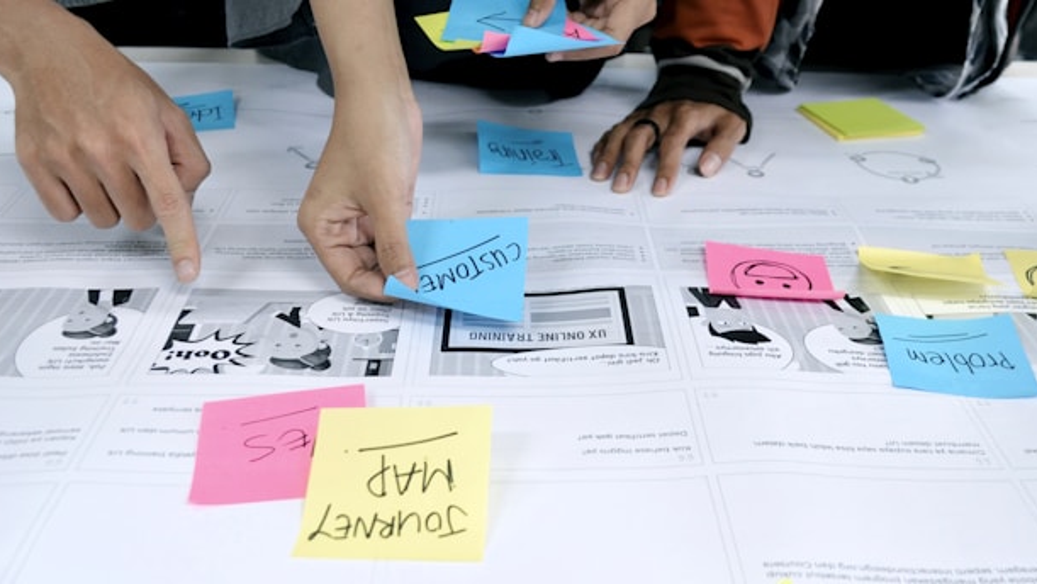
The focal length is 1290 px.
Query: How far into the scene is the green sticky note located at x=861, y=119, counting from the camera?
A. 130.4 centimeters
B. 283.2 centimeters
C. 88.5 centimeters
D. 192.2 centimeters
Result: C
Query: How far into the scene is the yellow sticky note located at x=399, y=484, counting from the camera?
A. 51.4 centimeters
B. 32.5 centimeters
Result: A
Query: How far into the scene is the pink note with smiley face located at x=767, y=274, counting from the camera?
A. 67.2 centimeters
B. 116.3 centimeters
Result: A
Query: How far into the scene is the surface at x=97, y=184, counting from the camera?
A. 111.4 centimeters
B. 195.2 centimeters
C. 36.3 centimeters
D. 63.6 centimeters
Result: D
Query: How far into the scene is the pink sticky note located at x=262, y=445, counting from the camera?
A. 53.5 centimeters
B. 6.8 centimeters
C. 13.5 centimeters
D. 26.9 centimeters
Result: A
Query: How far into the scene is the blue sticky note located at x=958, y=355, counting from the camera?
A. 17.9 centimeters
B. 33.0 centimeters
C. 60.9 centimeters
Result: C
